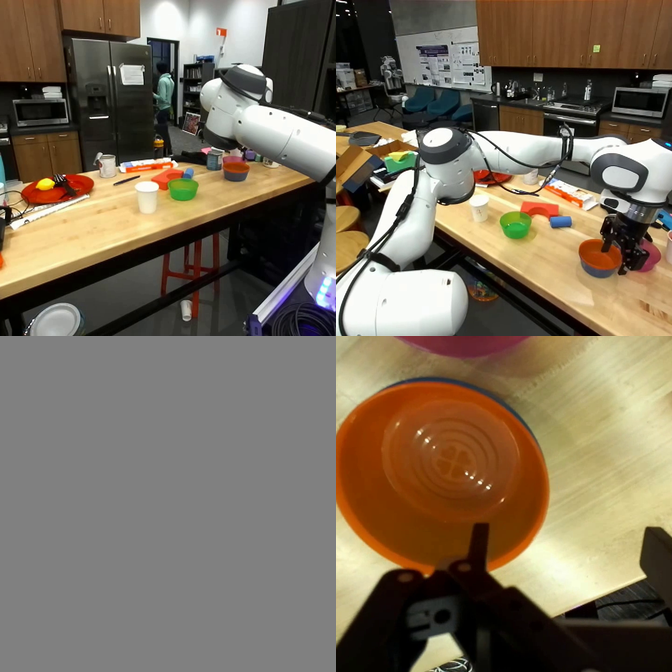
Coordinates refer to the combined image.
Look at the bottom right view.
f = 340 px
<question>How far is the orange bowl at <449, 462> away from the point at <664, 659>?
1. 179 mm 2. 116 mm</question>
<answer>1</answer>
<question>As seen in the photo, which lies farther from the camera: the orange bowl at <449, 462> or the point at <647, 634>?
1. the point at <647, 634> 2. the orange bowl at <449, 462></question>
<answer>2</answer>
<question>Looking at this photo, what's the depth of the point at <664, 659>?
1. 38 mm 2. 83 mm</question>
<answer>2</answer>
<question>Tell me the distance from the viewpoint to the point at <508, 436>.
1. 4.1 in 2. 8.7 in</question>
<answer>2</answer>
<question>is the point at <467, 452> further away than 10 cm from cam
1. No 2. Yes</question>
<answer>2</answer>
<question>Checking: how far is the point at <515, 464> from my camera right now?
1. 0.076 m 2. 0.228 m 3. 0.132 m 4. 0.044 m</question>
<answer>2</answer>
